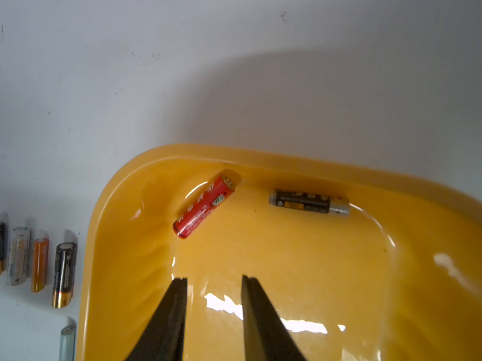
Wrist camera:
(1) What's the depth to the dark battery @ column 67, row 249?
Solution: 17.9 centimetres.
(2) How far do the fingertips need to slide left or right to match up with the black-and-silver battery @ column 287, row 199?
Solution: Right by 4.4 centimetres.
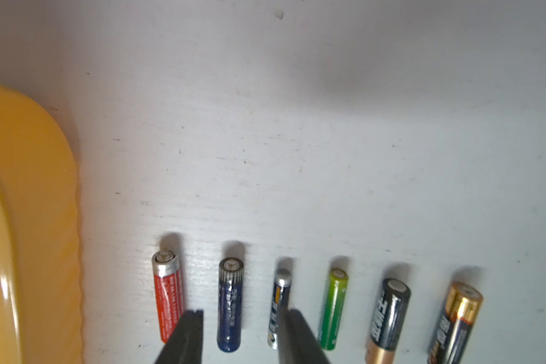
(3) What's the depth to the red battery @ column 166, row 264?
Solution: 16.0 centimetres.
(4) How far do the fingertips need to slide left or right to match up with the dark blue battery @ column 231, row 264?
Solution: Left by 0.3 centimetres.
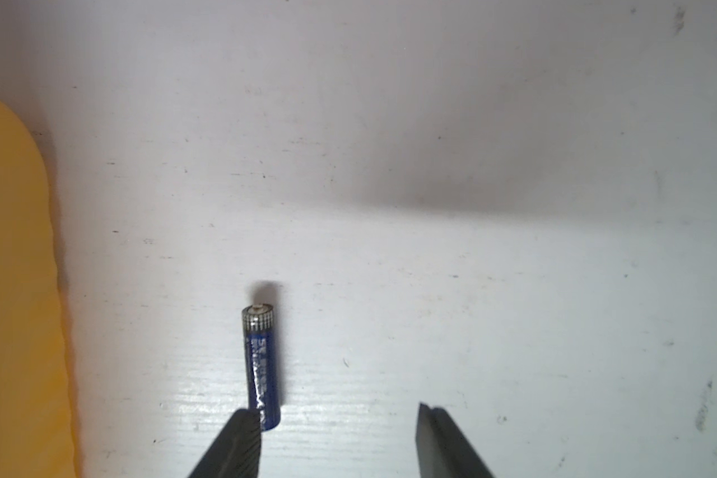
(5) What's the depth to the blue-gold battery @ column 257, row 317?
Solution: 15.1 centimetres.
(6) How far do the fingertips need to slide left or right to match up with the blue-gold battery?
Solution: Left by 3.1 centimetres.
